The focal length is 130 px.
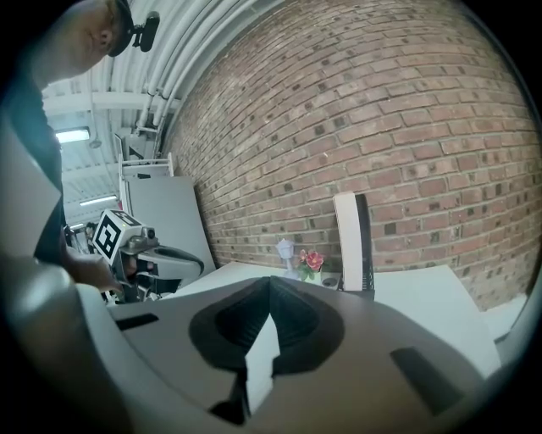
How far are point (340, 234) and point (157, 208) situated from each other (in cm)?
107.3

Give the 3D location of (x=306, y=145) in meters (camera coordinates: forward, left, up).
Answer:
(0.463, -0.143, 0.281)

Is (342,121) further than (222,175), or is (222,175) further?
(222,175)

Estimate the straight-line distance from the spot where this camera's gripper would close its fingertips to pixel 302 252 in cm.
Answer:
39.0

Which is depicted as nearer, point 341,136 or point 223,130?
point 341,136

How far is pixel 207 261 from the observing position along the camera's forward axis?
972 mm

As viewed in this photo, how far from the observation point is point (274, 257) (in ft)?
2.242

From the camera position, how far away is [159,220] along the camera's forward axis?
0.740 metres

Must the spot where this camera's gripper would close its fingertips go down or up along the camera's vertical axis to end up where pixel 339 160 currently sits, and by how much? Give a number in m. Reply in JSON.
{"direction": "up", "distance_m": 0.252}

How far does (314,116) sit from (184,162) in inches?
53.11

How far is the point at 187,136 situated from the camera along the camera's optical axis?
1.046 metres

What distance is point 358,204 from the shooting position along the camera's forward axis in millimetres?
367

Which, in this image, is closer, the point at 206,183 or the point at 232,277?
the point at 232,277

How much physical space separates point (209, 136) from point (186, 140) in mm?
506

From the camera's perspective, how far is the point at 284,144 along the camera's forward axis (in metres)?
0.512

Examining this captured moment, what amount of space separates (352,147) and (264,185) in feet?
1.356

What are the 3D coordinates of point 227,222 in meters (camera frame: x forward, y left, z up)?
(0.875, 0.303, -0.047)

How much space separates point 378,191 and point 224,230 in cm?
91.9

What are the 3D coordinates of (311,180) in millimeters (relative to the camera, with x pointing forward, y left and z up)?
(486, -162, 142)

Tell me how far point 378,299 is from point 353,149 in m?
0.495

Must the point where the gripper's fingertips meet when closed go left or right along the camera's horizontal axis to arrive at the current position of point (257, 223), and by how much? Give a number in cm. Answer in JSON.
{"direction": "left", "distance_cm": 6.8}

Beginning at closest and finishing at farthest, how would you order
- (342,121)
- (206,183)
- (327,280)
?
(342,121)
(327,280)
(206,183)

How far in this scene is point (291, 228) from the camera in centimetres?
58.5

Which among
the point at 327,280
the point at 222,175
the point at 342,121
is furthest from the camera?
the point at 222,175

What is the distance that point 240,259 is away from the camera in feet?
2.878

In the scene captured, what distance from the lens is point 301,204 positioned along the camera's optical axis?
53.2 cm

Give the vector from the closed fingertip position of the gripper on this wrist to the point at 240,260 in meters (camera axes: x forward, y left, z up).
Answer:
(0.781, 0.213, -0.272)
